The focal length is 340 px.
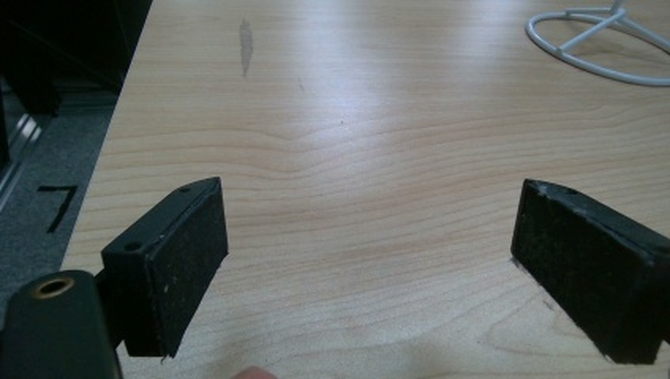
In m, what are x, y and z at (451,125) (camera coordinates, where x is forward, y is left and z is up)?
(0.205, -0.069, 0.039)

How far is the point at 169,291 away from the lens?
0.070 m

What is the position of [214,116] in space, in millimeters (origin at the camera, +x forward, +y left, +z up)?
(190, 67, 41)

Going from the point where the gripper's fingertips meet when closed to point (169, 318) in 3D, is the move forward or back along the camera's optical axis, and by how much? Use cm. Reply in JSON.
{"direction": "back", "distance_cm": 4.4}

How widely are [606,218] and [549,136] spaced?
0.517 ft

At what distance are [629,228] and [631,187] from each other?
150 mm

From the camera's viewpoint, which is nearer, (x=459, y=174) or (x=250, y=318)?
(x=250, y=318)

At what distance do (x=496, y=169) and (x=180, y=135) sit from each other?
167mm

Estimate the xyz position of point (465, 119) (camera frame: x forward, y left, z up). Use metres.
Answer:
(0.211, -0.080, 0.044)

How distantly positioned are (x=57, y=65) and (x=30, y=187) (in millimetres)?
505

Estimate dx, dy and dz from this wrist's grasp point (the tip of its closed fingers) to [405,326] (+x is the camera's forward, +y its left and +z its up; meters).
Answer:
(0.007, -0.015, -0.041)

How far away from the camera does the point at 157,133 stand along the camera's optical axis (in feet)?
0.579

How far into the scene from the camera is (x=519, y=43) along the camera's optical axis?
29.9cm

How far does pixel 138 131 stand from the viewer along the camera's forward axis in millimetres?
176

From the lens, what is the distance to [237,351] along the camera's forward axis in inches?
4.34

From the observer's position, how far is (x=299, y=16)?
293 millimetres

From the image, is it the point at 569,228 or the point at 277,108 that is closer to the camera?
the point at 569,228

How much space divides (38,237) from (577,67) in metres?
1.248

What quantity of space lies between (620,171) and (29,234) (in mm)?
1281

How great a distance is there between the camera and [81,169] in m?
1.126

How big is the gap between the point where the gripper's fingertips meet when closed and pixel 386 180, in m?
0.059

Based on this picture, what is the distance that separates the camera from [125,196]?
147mm

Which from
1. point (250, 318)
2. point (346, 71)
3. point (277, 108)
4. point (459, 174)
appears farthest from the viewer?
point (346, 71)

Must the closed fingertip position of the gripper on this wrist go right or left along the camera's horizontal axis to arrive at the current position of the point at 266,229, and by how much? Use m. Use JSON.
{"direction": "left", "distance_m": 0.038}

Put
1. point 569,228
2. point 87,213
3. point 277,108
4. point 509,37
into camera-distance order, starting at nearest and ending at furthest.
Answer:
point 569,228, point 87,213, point 277,108, point 509,37

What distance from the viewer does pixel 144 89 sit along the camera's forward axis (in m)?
0.201

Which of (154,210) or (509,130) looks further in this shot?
(509,130)
